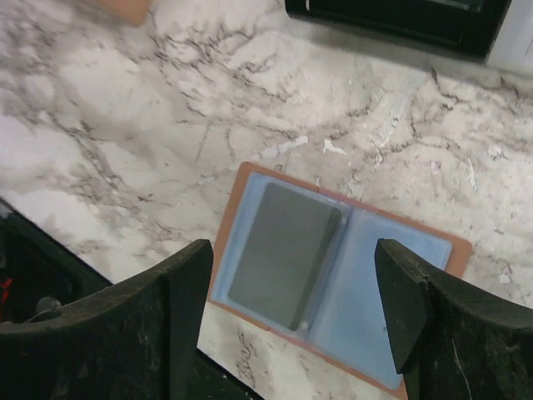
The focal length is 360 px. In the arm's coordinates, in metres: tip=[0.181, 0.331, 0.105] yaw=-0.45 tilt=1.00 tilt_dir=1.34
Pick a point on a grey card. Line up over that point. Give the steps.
Grey card: at (279, 254)
Spot straight below the gripper: (343, 241)
Offset right in the image ≈ -0.045 m
Offset up in the image ≈ -0.008 m
Image right, in the arm's axes = (cos(yaw), sin(yaw)) = (cos(-0.45), sin(-0.45)) = (0.900, -0.435)
Image up, in the arm's axes = (-sin(yaw), cos(yaw)) = (0.435, 0.900)
Move = offset right · image right + offset up · image up = -0.045 · (0.900, -0.435) + (-0.008) · (0.435, 0.900) = (-0.044, 0.012) m
Goal = tip + move = (0.181, 0.331) + (-0.044, 0.012) = (0.137, 0.343) m
Length of the move = √((-0.044)² + 0.012²) = 0.046 m
Already lined up (within 0.02 m)? 0.046 ≥ 0.02, so no
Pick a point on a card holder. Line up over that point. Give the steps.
Card holder: at (355, 287)
Spot straight below the gripper: (343, 241)
Offset right in the image ≈ 0.006 m
Offset up in the image ≈ -0.029 m
Image right, in the arm's axes = (cos(yaw), sin(yaw)) = (cos(-0.45), sin(-0.45)) = (0.900, -0.435)
Image up, in the arm's axes = (-sin(yaw), cos(yaw)) = (0.435, 0.900)
Move = offset right · image right + offset up · image up = 0.006 · (0.900, -0.435) + (-0.029) · (0.435, 0.900) = (-0.007, -0.029) m
Goal = tip + move = (0.181, 0.331) + (-0.007, -0.029) = (0.174, 0.302) m
Length of the move = √((-0.007)² + (-0.029)²) = 0.030 m
Already lined up (within 0.02 m)? 0.030 ≥ 0.02, so no
